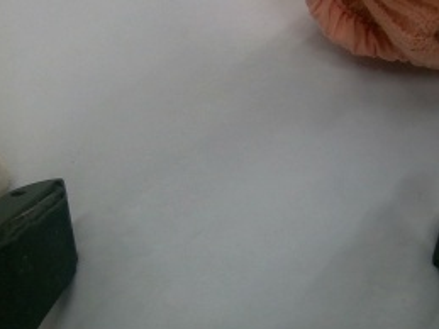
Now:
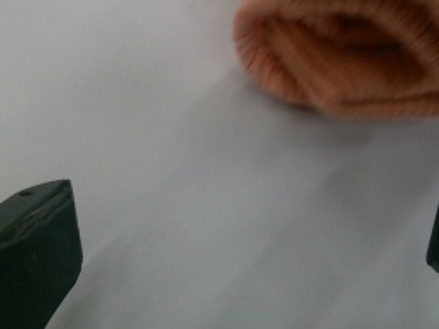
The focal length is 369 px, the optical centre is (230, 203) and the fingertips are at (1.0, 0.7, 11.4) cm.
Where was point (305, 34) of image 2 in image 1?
out of view
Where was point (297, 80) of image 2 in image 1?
[376, 17]
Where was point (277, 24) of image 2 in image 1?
out of view
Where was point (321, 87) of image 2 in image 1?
[411, 15]
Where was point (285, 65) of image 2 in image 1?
[361, 5]
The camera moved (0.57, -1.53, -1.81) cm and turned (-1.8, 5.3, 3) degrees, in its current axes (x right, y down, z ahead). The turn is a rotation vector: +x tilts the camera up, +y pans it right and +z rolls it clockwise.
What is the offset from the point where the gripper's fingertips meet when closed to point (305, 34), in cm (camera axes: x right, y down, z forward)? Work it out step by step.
Match in image 1: out of view, so can't triangulate
Estimated depth ~ 12.0 cm
Right of the camera = (x - centre x) * depth / focal length = (305 - 230) * 12.0 / 369 = 2.4 cm
Down from the camera = (y - centre y) * depth / focal length = (34 - 203) * 12.0 / 369 = -5.5 cm
Offset = (right, down, depth) - fingertips = (2.4, -5.5, 12.0) - (1.0, 0.7, 11.4) = (1.4, -6.2, 0.6) cm
Between the fingers? no
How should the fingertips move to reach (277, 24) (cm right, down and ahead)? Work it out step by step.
Match in image 1: out of view, so can't triangulate
Estimated depth ~ 12.1 cm
Right of the camera = (x - centre x) * depth / focal length = (277 - 230) * 12.1 / 369 = 1.5 cm
Down from the camera = (y - centre y) * depth / focal length = (24 - 203) * 12.1 / 369 = -5.9 cm
Offset = (right, down, depth) - fingertips = (1.5, -5.9, 12.1) - (1.0, 0.7, 11.4) = (0.5, -6.6, 0.7) cm
Between the fingers? no
